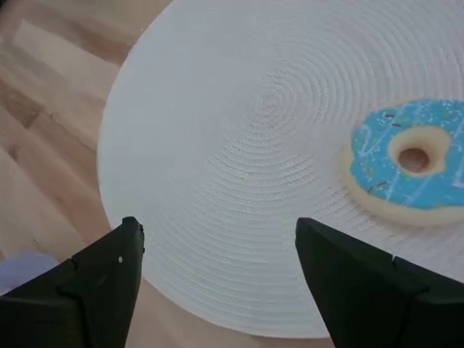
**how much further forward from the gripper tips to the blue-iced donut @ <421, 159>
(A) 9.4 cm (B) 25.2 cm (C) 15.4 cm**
A

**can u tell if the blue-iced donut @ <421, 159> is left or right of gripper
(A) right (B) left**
A

